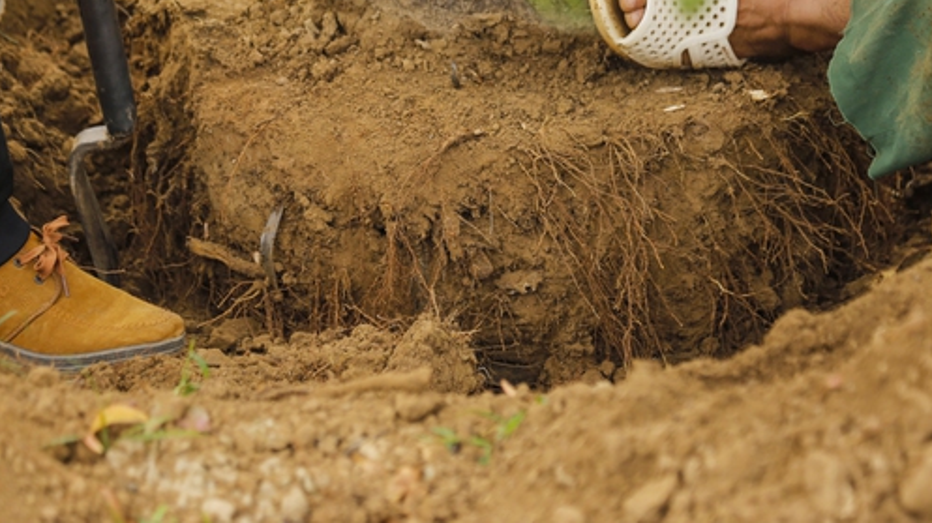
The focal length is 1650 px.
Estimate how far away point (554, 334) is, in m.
1.577
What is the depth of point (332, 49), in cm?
166.7
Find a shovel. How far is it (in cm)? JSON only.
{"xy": [90, 4], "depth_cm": 152.4}
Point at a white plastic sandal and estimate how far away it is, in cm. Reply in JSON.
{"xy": [668, 14], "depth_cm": 157.2}
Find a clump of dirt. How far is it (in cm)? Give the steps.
Position in the image: (484, 171)
Edges: (147, 98), (878, 255)
Span in pixels = sqrt((878 - 147)^2 + (255 - 98)^2) = 748 px
Actual span: about 71.5 cm
Distance from the camera = focal length * actual span / span in pixels = 1650 * 71.5 / 748 = 157.7 cm
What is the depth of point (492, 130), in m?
1.556
